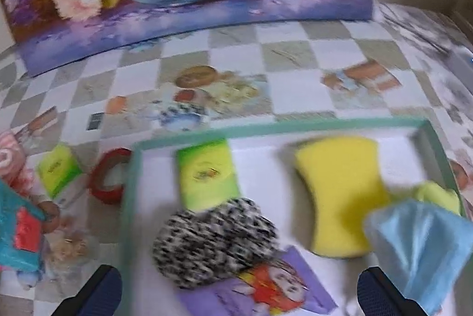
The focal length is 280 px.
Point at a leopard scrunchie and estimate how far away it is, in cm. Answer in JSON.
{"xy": [214, 247], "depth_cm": 20.8}
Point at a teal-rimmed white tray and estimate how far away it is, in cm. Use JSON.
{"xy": [128, 228], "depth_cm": 22.2}
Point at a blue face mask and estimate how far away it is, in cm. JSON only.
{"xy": [421, 247], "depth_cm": 14.8}
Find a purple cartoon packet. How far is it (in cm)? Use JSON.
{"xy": [255, 307], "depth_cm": 16.7}
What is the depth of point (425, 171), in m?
0.240
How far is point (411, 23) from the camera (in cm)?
35.3
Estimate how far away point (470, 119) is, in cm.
26.4
